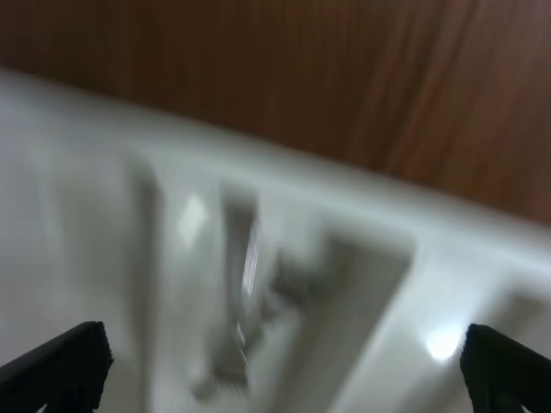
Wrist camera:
### From this vantage point, how far off is the spot at pixel x=249, y=305? (Unit: inches)
9.4 inches.

### From this vantage point, how far off is the spot at pixel x=180, y=54? (Unit: inches)
6.5 inches.

### From this vantage point, how far off is the spot at pixel x=238, y=171? (Unit: inches)
7.5 inches.

### From this vantage point, how far off is the spot at pixel x=254, y=37? (Unit: inches)
6.1 inches.

### From this vantage point, how far off is the spot at pixel x=280, y=165? (Unit: inches)
7.3 inches.

### From this vantage point, how far off is the spot at pixel x=156, y=20? (Unit: inches)
6.3 inches.

### depth of the spot at pixel x=375, y=70
(Unit: inches)
6.0 inches.

### How much distance lies between the spot at pixel x=254, y=37 and the spot at pixel x=238, y=171, point to point? (Unit: inches)
2.5 inches.

